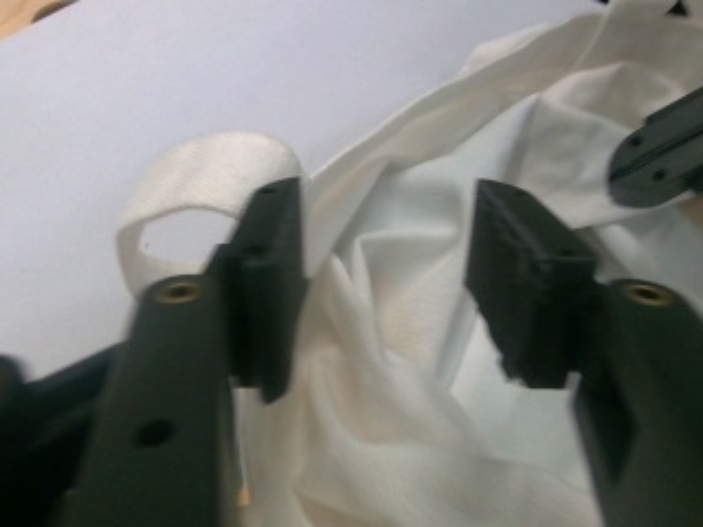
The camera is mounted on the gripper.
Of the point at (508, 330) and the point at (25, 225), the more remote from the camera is the point at (25, 225).
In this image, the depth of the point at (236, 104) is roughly 0.262 m.
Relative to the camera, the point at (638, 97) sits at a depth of 0.201 m.
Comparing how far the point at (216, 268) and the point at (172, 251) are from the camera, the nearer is the point at (216, 268).
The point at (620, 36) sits 0.187 m from the camera.
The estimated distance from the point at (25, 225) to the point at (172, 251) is 0.066 m.
